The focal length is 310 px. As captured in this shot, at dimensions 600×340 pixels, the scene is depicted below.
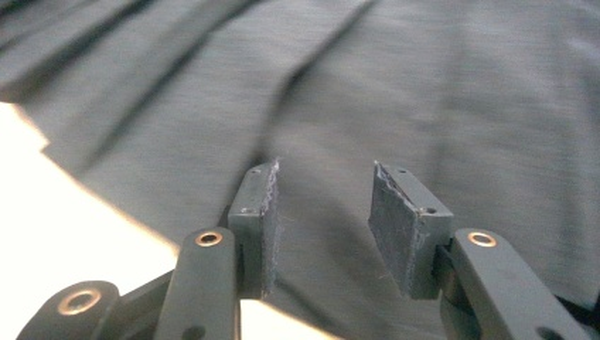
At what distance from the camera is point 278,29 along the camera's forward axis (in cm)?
24.5

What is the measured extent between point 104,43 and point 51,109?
7.1 cm

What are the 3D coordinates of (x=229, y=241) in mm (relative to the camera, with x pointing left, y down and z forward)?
(16, 16, 70)

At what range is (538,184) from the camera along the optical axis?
165 mm

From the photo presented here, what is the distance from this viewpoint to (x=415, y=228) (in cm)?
7.7

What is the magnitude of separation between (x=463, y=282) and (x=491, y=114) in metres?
0.161

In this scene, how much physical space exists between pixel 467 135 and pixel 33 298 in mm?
259

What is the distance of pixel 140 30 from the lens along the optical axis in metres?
0.258

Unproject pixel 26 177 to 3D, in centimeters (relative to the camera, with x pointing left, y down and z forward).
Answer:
(18.1, 0.5, 20.2)

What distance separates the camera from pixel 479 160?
17.5 cm

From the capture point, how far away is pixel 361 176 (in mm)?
179

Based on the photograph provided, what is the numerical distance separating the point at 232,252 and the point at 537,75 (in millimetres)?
227

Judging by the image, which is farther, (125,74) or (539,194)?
(125,74)

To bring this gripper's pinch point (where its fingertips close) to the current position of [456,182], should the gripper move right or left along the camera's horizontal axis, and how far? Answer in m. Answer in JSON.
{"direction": "right", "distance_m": 0.078}

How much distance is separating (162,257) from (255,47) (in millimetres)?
164

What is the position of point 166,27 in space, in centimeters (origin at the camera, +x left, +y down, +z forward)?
(11.1, -11.9, 25.6)

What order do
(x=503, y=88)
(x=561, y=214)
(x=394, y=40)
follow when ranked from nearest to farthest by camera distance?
(x=561, y=214), (x=503, y=88), (x=394, y=40)

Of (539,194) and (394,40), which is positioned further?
(394,40)

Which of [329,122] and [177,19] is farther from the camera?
[177,19]

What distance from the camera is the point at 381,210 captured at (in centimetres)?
10.4

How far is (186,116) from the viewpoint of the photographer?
0.698 feet

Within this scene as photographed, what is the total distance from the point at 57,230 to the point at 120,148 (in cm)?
6.1

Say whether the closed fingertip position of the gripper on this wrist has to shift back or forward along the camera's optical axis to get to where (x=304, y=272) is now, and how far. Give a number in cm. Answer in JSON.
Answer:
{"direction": "forward", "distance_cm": 4.8}

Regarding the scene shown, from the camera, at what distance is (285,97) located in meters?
0.212

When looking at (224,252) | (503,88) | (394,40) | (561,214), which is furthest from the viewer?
(394,40)

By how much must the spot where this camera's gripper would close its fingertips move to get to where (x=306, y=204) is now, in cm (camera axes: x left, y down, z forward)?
(0.5, 1.4, 6.4)

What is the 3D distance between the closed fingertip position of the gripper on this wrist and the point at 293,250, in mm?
66
